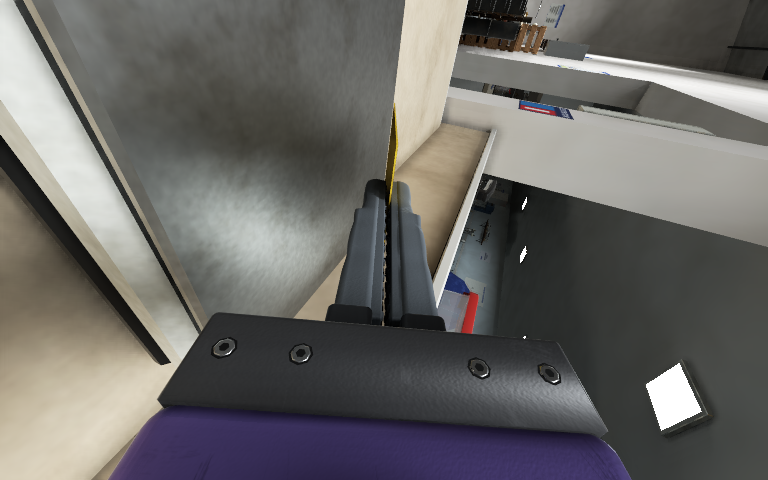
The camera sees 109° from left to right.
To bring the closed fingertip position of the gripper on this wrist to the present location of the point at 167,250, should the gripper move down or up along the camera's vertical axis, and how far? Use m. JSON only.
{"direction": "down", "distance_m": 0.033}

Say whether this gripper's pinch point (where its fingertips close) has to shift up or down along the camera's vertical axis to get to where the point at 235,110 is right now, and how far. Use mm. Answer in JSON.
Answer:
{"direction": "up", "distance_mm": 35}

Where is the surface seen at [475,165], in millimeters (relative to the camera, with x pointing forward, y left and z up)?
(849, -280, 228)

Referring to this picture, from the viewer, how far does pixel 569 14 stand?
901.4 centimetres

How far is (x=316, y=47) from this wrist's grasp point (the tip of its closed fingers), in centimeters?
10.2

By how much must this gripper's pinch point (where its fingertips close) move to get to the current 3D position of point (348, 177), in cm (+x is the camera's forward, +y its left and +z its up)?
(10.8, 3.7, 3.4)

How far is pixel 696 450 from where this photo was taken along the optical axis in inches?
49.71

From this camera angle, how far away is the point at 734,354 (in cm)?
124.4

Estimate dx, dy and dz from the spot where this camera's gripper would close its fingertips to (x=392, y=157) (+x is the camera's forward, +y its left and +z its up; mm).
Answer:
(-17, -3, 16)

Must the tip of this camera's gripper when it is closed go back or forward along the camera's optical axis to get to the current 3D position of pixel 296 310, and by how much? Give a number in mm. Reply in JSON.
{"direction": "forward", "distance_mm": 96}

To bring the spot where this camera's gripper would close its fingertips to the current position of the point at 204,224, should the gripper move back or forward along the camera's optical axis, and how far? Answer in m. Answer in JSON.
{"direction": "back", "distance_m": 0.028}

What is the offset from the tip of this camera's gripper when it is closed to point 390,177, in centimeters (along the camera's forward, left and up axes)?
(-1.8, -0.2, 0.6)

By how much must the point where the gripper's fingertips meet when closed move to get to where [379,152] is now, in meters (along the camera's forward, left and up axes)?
(0.164, 0.007, 0.076)

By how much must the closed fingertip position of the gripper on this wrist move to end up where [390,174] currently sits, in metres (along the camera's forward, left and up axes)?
(-0.014, -0.002, 0.008)

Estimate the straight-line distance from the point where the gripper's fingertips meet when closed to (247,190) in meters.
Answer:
0.080

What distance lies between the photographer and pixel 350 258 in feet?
0.323

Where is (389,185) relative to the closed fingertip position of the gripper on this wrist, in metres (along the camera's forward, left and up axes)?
(-0.016, -0.001, 0.002)

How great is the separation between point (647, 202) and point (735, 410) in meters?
0.993
